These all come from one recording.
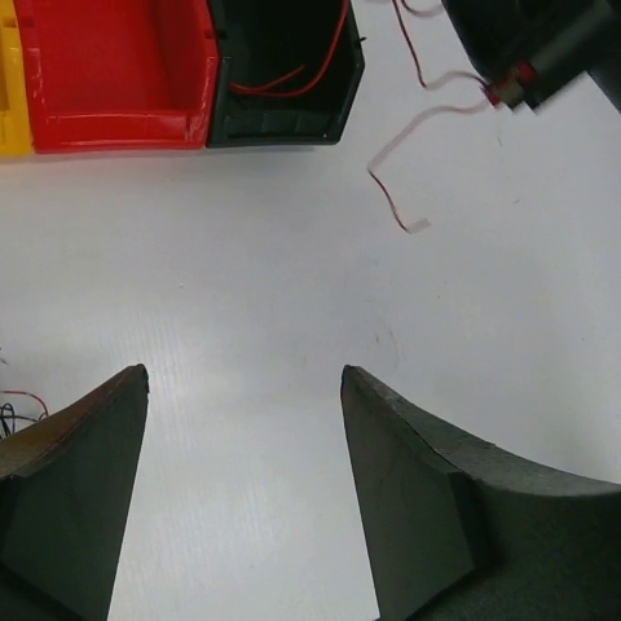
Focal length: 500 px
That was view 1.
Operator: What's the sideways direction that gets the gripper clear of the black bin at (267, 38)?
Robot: Left.
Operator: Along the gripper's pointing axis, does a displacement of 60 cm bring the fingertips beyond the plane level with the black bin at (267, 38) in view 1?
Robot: Yep.
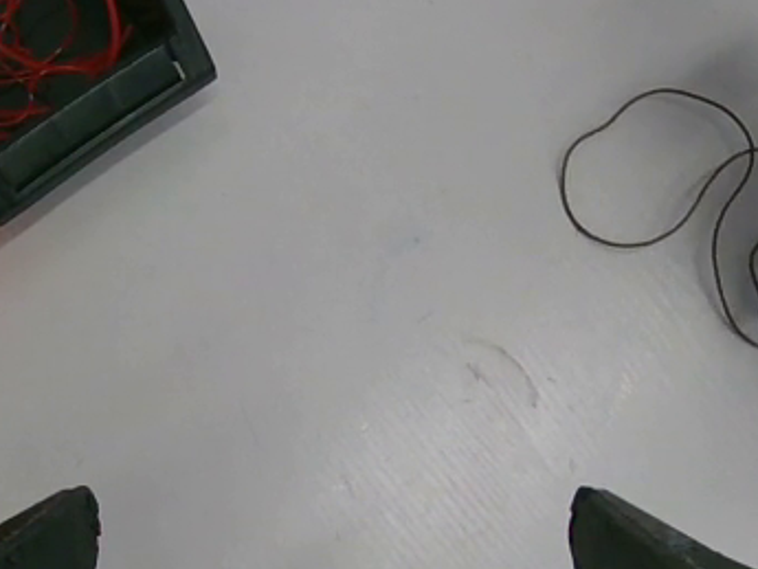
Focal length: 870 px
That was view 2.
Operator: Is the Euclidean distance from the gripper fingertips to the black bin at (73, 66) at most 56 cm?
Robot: Yep.
